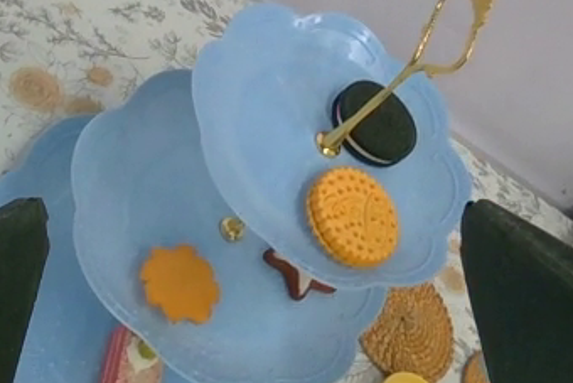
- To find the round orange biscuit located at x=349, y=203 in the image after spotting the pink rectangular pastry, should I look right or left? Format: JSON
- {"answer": "right"}
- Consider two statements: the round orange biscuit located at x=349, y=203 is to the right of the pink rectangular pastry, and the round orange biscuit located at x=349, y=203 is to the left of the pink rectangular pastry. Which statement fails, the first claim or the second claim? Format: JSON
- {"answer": "the second claim"}
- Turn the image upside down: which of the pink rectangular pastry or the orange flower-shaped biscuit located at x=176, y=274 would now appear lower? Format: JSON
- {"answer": "the orange flower-shaped biscuit"}
